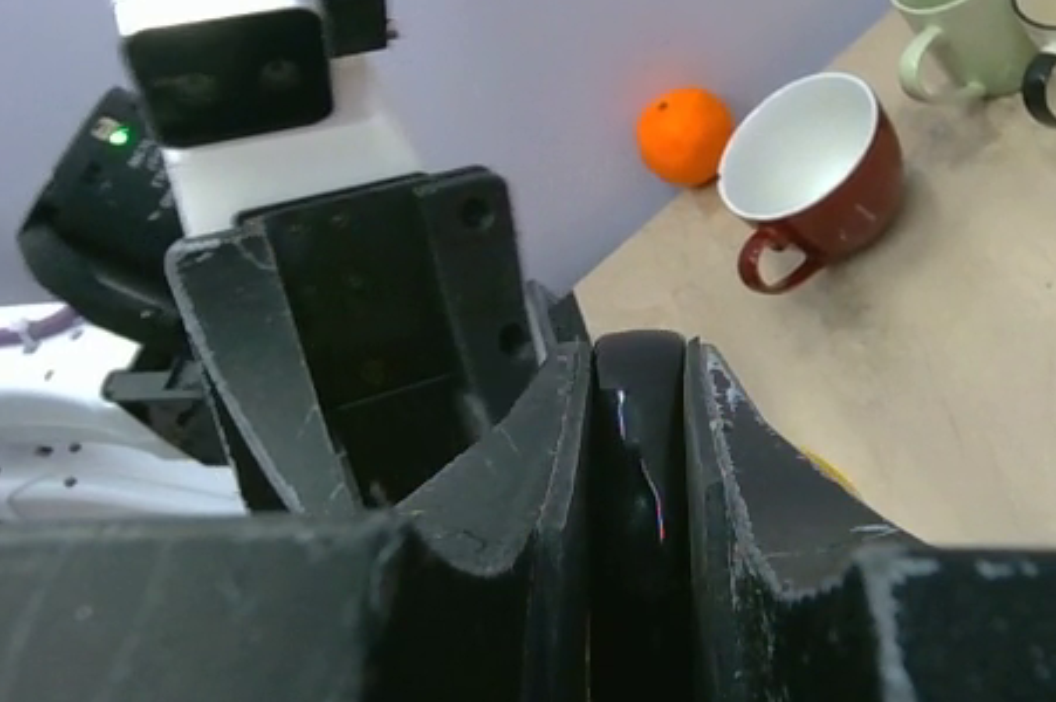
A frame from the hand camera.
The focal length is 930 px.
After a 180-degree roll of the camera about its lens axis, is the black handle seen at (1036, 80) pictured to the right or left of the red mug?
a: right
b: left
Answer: b
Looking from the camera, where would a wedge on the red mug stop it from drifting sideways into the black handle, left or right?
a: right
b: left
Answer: a
